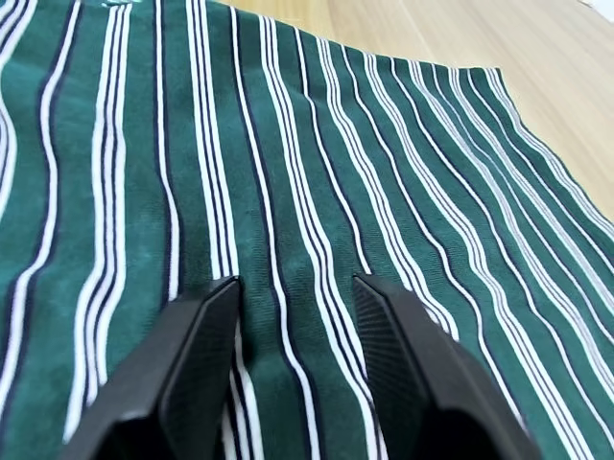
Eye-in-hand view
Question: How far away from the viewer does the spot at <361, 112> sit? No need to be exact.
Answer: 178 millimeters.

Question: Is the spot at <279, 372> more distant from the camera than 46 millimeters? Reply YES or NO.
Answer: YES.

Question: depth from camera for the spot at <475, 230>
No need to be exact.
Answer: 154 millimeters.

Question: Which one is closer up, the spot at <538, 65> or the spot at <32, 407>?
Answer: The spot at <32, 407>.

Question: Say which is more distant from the camera: the spot at <348, 210> or the spot at <403, 122>.
Answer: The spot at <403, 122>.

